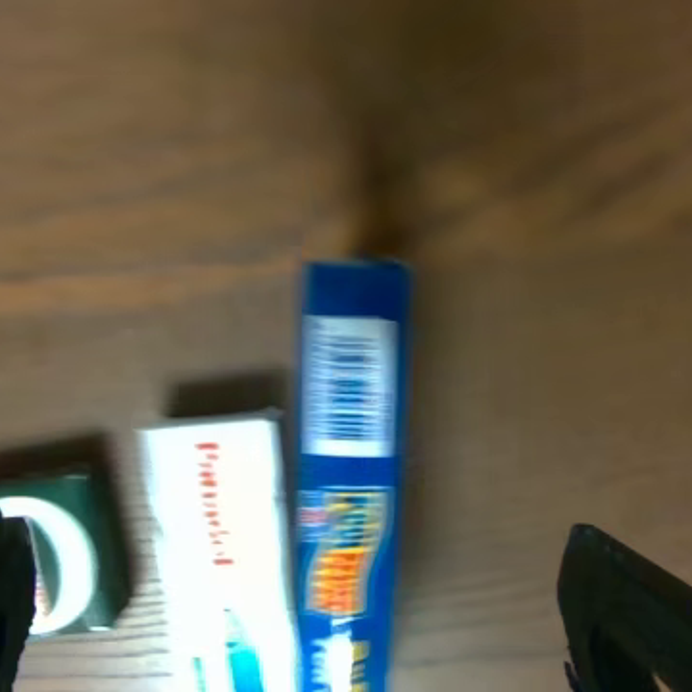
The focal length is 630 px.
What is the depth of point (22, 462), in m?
0.267
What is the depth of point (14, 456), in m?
0.267
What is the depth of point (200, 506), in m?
0.233
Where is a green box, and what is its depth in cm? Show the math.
Pixel: (64, 502)
Endpoints: (27, 480), (49, 634)
Size in the image = √((49 - 27)² + (634 - 480)²) = 156 px
True size ≈ 6.1 cm
Distance = focal length × true size / size in the image = 630 × 6.1 / 156 = 24.6 cm
